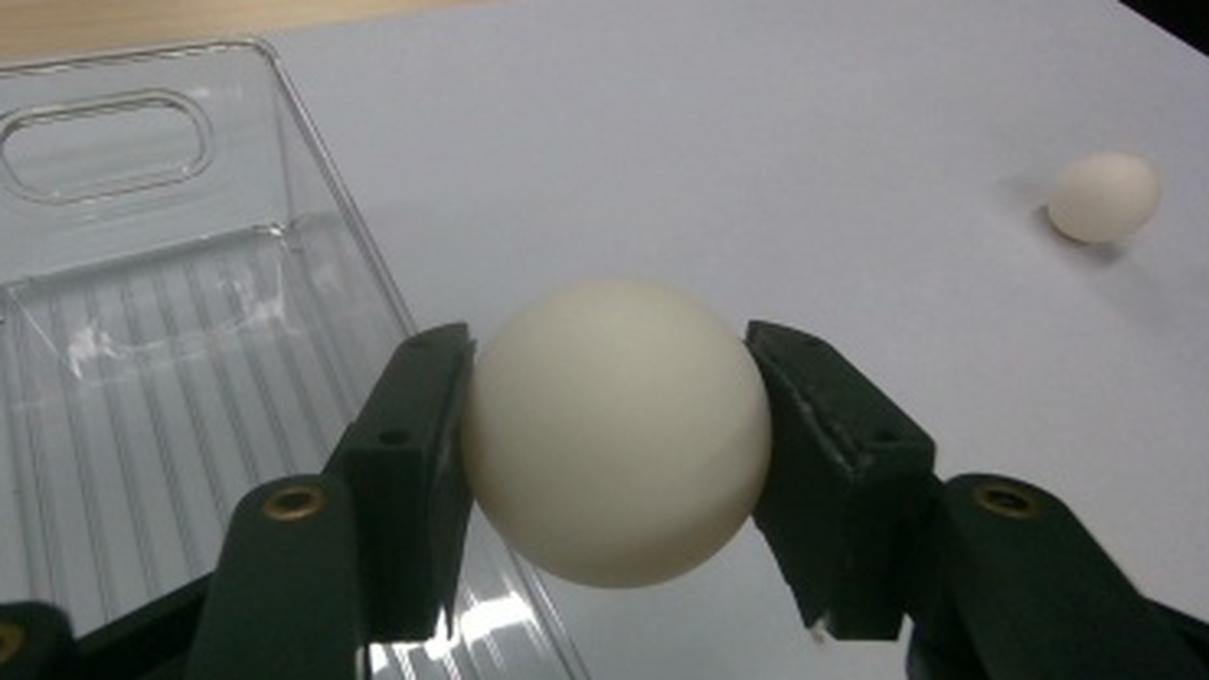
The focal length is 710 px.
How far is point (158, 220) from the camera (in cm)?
23.7
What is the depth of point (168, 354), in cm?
22.1
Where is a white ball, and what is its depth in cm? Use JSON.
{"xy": [1102, 201], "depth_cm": 30.3}
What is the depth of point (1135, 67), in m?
0.440
